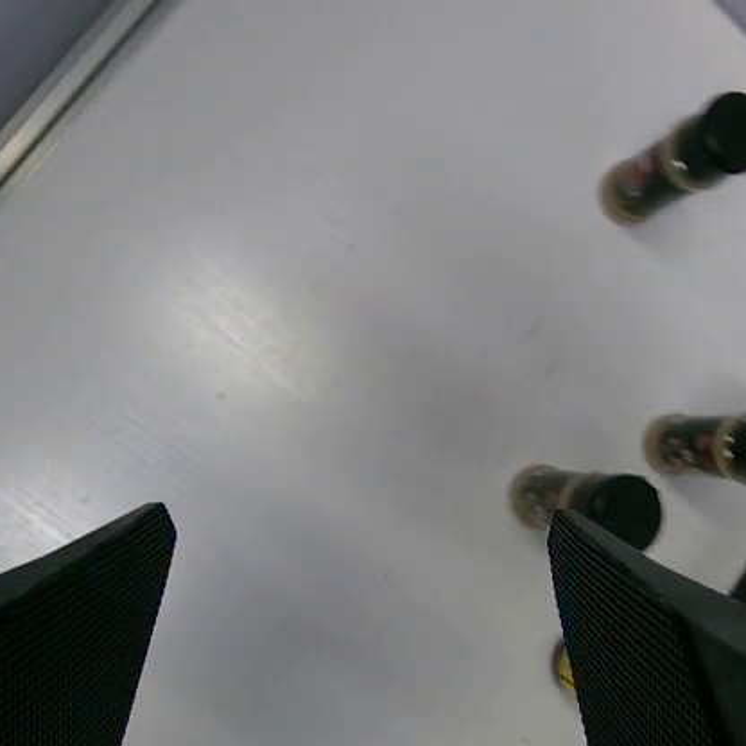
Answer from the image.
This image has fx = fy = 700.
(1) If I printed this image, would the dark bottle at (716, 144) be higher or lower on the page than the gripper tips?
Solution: Higher
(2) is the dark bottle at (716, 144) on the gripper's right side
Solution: Yes
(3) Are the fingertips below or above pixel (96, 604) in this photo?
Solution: Above
